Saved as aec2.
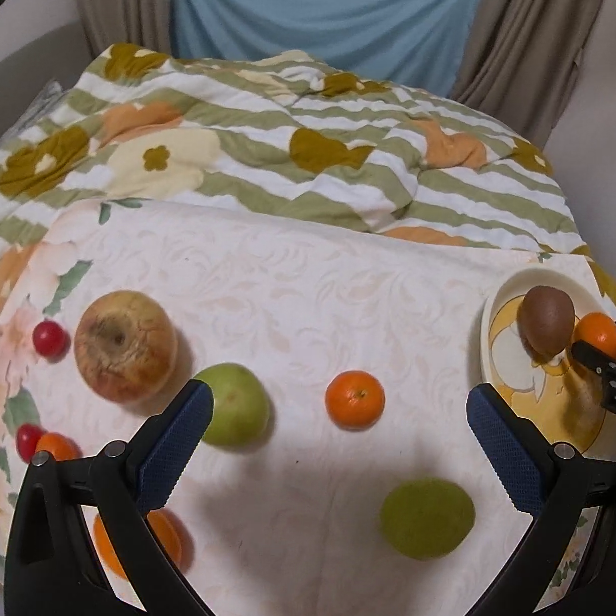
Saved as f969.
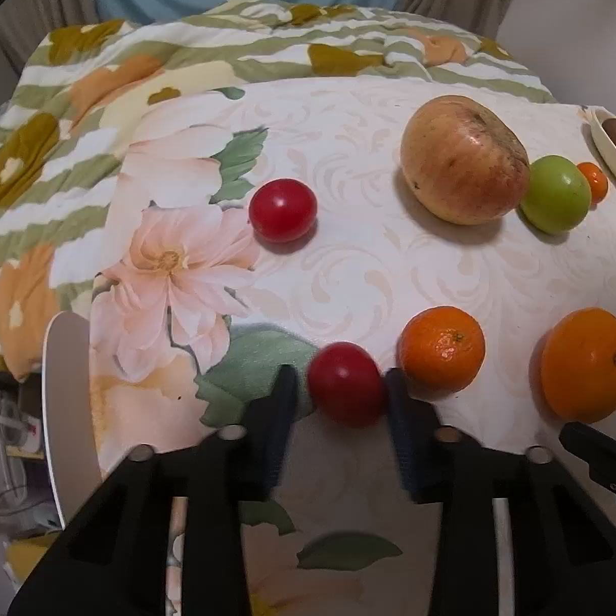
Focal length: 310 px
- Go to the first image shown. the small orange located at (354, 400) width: 3.7 cm
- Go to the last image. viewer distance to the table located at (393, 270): 15.3 cm
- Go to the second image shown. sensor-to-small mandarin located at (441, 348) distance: 11.0 cm
